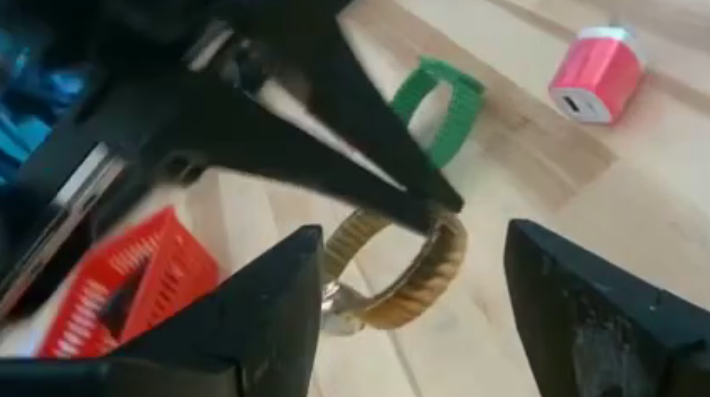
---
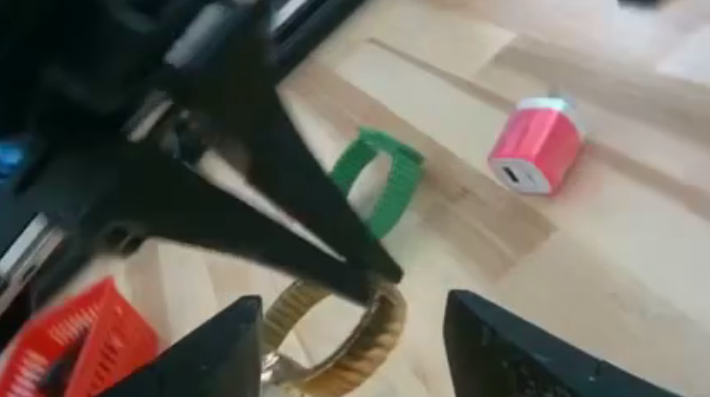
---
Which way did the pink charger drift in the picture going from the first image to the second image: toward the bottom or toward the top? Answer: toward the bottom
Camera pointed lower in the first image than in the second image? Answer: yes
